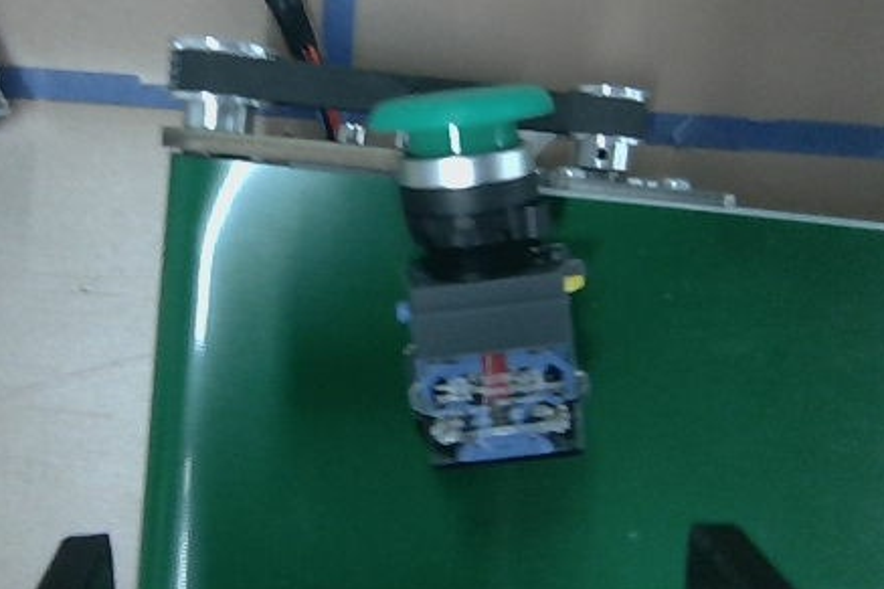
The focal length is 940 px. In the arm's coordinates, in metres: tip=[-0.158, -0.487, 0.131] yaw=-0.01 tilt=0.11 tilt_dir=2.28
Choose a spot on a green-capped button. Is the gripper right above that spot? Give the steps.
Green-capped button: at (460, 120)
Where the gripper would land: (393, 445)
Offset right in the picture ≈ 0.015 m
Offset up in the picture ≈ 0.076 m
Picture right, in the arm's axes = (cos(yaw), sin(yaw)) = (cos(-0.01), sin(-0.01)) = (1.000, -0.010)
Picture up, in the arm's axes = (-sin(yaw), cos(yaw)) = (0.010, 1.000)
Move = offset right × picture right + offset up × picture up = 0.015 × (1.000, -0.010) + 0.076 × (0.010, 1.000) = (0.016, 0.076) m
Target = tip + move = (-0.158, -0.487) + (0.016, 0.076) = (-0.142, -0.411) m
Length of the move = √(0.016² + 0.076²) = 0.078 m
Lined up (within 0.02 m)? 0.078 ≥ 0.02, so no
